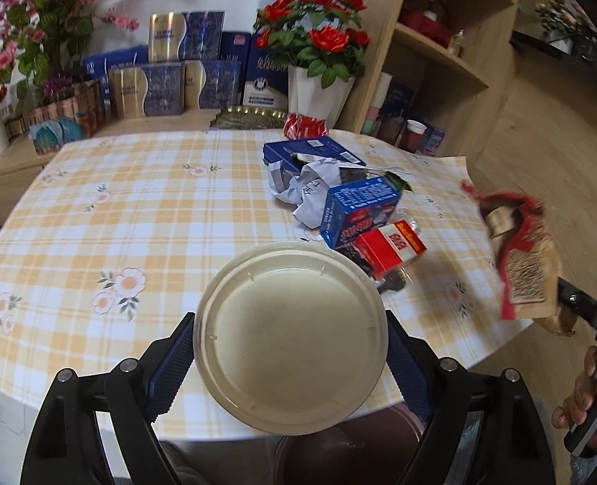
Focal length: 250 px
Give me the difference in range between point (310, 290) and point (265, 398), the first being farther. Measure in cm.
2.9

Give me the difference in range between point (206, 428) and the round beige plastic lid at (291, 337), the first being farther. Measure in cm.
4.5

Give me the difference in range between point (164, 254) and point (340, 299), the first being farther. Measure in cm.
14.2

